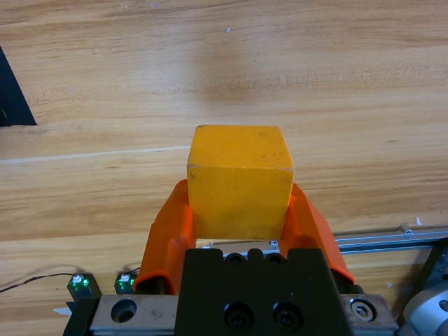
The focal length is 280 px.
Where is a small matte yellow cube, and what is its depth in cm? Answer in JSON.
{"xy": [240, 168], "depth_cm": 10.8}
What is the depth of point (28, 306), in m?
0.338
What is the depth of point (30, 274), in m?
0.306
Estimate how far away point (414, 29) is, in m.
0.181
